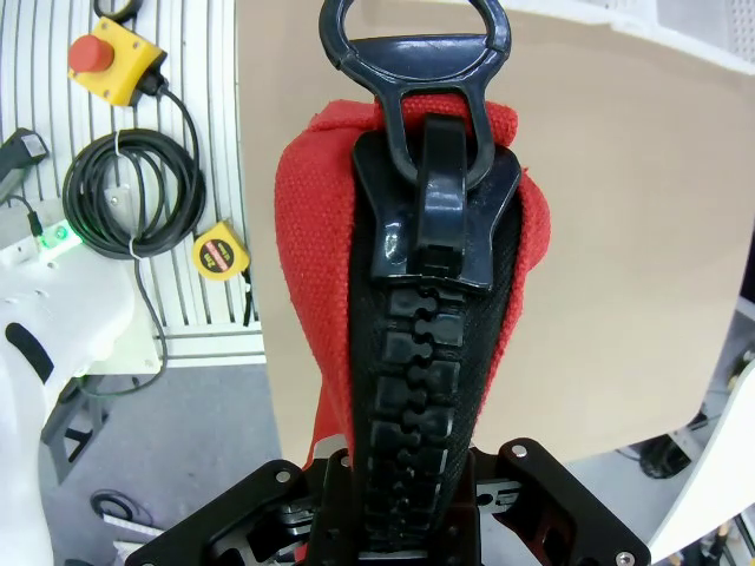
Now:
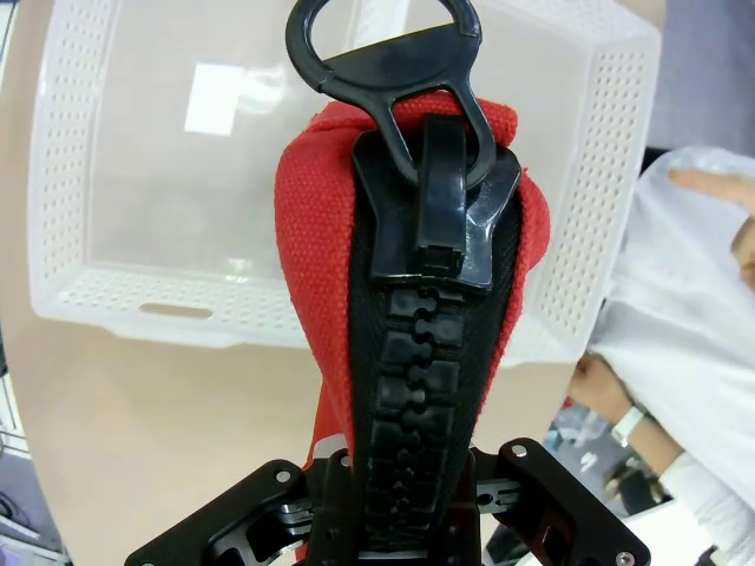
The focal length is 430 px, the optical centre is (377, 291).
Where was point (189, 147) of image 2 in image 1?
out of view
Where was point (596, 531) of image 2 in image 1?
on the gripper
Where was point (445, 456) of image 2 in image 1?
on the gripper
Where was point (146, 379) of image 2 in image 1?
hidden
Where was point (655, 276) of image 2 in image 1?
out of view
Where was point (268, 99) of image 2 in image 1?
out of view
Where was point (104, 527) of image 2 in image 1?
hidden
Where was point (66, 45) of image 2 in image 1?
out of view
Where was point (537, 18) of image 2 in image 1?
out of view
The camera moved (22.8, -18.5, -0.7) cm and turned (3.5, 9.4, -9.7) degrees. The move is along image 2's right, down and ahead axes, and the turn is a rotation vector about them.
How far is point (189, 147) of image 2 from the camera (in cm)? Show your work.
Same point in image 1: out of view, so can't triangulate
Estimated depth ≈ 28.3 cm
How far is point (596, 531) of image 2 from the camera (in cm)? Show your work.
Same point in image 1: it moves with the camera, so can't triangulate
Estimated depth ≈ 7.4 cm
